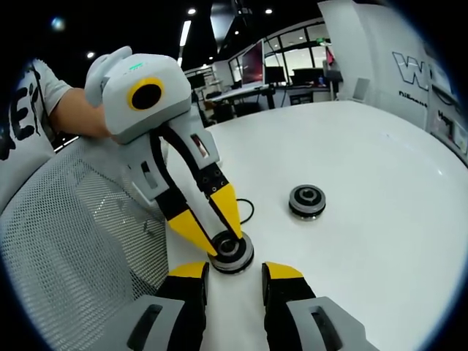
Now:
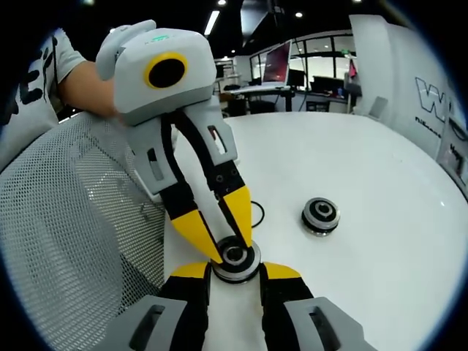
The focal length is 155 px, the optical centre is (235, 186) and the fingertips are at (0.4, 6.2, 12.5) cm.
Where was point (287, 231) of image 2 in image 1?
[276, 220]
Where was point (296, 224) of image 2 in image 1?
[284, 212]
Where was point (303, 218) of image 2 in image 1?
[290, 205]
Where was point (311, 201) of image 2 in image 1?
[295, 189]
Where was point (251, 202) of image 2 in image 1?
[239, 199]
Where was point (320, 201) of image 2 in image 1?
[304, 188]
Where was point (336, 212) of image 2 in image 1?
[321, 195]
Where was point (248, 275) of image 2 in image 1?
[243, 263]
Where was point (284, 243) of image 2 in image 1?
[275, 231]
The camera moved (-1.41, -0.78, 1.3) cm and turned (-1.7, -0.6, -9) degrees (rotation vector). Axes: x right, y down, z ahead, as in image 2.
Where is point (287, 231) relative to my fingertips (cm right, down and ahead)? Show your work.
Match in image 1: (276, 220)
Lens distortion: too large to triangulate
Estimated depth ≈ 15.0 cm
Right of the camera ≈ 5.4 cm
Down from the camera ≈ 4.7 cm
From the fingertips = (right, down, depth) - fingertips = (5.4, 4.7, 15.0) - (0.4, 6.2, 12.5) = (5.0, -1.5, 2.5) cm
Would the fingertips close on that exact spot? no
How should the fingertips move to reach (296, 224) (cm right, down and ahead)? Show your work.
Match in image 1: (284, 212)
Lens distortion: too large to triangulate
Estimated depth ≈ 15.6 cm
Right of the camera ≈ 6.6 cm
Down from the camera ≈ 4.1 cm
From the fingertips = (right, down, depth) - fingertips = (6.6, 4.1, 15.6) - (0.4, 6.2, 12.5) = (6.2, -2.1, 3.1) cm
Would the fingertips close on that exact spot? no
